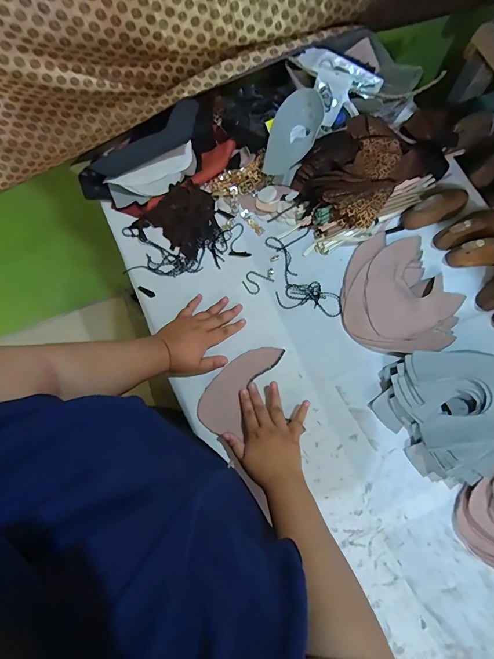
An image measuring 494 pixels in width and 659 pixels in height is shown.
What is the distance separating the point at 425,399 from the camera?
55.9 cm

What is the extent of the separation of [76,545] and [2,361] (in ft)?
0.709

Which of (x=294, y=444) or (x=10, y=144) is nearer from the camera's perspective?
(x=294, y=444)

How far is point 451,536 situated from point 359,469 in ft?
0.552

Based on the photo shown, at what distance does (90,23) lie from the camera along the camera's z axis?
0.554 m

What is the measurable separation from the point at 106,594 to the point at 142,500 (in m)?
0.061

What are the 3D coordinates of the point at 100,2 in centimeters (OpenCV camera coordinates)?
(-22.4, -50.0, 53.2)

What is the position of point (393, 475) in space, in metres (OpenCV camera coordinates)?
(0.242, 0.240, 0.572)

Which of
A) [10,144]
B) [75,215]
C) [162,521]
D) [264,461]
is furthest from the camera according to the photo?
[75,215]

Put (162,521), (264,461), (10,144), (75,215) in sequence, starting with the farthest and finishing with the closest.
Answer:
(75,215) > (10,144) > (264,461) > (162,521)

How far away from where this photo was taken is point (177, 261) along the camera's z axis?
667 mm

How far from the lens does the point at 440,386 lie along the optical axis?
556 millimetres

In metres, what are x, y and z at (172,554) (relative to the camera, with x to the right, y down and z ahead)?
(-0.049, 0.148, 0.228)

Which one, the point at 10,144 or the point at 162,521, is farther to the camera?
the point at 10,144

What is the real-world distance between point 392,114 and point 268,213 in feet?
1.059

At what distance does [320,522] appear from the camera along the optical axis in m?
0.473

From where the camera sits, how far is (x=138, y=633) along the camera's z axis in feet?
0.604

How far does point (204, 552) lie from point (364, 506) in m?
0.410

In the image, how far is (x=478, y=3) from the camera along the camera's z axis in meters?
0.831

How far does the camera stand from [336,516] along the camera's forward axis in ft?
1.831

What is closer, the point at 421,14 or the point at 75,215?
the point at 421,14

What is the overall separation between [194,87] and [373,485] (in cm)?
80.8

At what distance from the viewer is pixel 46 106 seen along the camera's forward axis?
687 mm
